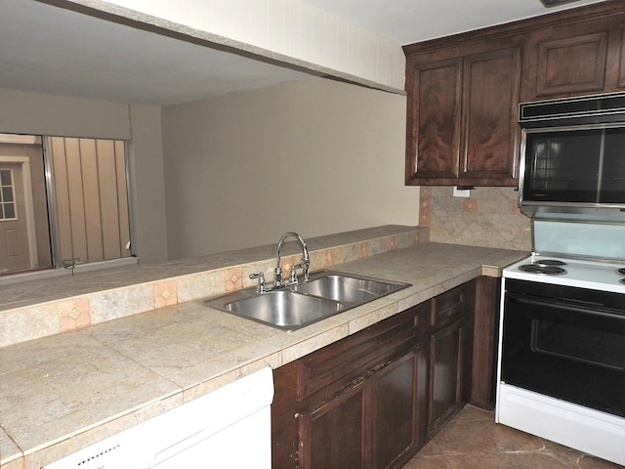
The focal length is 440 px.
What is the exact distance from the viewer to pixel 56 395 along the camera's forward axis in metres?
1.05

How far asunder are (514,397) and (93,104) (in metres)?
4.84

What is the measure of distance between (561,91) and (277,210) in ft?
8.08

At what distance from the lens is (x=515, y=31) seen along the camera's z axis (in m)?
2.48

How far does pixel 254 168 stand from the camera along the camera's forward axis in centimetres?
428

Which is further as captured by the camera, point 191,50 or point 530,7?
point 191,50

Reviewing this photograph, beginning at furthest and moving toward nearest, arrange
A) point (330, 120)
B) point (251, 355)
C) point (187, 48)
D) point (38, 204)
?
point (38, 204), point (330, 120), point (187, 48), point (251, 355)

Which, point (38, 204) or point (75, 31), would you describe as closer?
point (75, 31)

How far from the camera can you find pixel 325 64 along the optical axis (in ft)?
7.29

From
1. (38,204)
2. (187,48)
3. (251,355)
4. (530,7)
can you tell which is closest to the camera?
(251,355)

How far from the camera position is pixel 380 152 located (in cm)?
332

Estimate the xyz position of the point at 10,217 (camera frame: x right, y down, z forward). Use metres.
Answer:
(-3.19, -0.18, 4.66)

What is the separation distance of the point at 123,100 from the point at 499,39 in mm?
3869

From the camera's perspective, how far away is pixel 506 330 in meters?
2.39

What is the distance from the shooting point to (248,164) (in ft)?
14.2

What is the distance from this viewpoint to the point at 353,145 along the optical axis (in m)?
3.48

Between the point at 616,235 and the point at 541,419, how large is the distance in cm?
110

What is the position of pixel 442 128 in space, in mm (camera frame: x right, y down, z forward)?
(836, -679, 2832)

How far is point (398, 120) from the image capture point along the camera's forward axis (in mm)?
3166

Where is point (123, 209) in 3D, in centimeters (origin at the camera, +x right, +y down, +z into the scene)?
(-230, -30, 538)

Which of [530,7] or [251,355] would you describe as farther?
[530,7]

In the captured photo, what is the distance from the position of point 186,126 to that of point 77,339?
397cm

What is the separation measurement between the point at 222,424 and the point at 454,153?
2219mm
